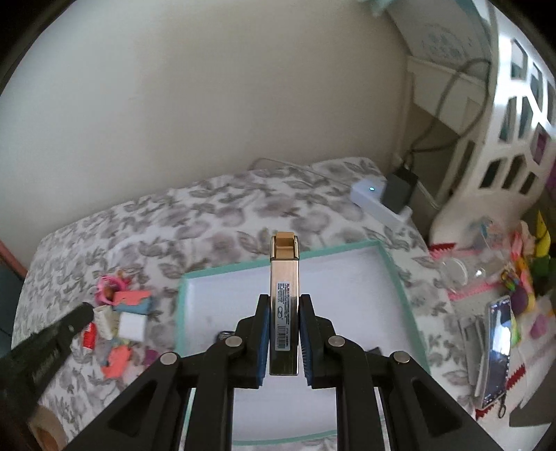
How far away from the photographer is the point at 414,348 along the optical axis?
0.21 m

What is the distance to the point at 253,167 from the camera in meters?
0.49

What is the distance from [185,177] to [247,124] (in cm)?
20.6

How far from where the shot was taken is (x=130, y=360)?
234 millimetres

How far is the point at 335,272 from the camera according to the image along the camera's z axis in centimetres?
29.7

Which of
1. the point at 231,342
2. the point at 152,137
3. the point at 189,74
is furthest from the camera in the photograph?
the point at 152,137

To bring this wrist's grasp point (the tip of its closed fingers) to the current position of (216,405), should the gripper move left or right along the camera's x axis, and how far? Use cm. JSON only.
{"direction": "left", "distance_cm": 2.0}

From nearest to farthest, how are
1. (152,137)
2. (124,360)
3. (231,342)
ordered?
(231,342) < (124,360) < (152,137)

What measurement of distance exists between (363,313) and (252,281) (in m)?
0.16

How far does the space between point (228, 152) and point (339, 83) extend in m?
0.30

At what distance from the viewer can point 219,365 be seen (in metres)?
0.06

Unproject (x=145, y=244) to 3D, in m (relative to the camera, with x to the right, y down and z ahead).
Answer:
(-0.270, 0.000, 0.365)

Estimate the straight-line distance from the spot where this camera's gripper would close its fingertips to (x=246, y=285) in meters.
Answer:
0.18

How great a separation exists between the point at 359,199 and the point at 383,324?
0.728ft

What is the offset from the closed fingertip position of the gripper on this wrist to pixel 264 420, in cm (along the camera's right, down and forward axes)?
(-2.1, 17.2, 5.9)

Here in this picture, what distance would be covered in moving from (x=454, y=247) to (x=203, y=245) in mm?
438

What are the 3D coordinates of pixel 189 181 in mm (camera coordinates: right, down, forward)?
(-235, -160, 493)

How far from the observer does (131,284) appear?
1.033 feet

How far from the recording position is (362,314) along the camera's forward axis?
25.7cm

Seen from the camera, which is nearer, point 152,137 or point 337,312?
point 337,312

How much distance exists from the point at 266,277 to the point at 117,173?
498 millimetres

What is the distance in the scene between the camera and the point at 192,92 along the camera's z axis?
13.09 inches

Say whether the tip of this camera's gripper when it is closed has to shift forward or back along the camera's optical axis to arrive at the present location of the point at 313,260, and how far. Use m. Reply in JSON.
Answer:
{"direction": "forward", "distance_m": 0.172}

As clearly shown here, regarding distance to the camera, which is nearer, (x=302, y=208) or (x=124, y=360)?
(x=124, y=360)

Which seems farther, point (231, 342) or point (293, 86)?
point (293, 86)

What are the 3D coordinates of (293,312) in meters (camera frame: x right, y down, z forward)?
(0.006, 0.036, 0.108)

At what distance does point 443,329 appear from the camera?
223 mm
